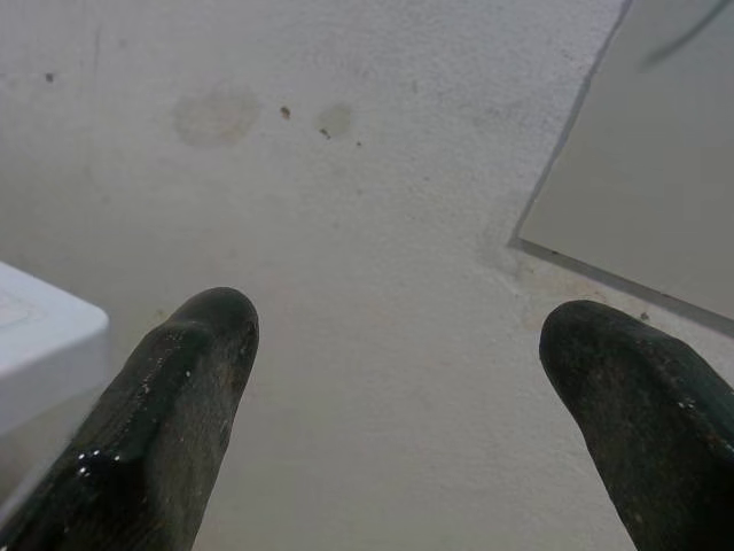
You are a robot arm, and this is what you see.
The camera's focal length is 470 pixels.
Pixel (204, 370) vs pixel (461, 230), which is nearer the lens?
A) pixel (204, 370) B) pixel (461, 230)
A
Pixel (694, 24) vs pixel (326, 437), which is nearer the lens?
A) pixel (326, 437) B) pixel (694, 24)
B
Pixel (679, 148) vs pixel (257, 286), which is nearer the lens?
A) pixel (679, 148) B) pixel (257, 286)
A
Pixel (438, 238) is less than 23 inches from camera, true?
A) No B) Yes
B
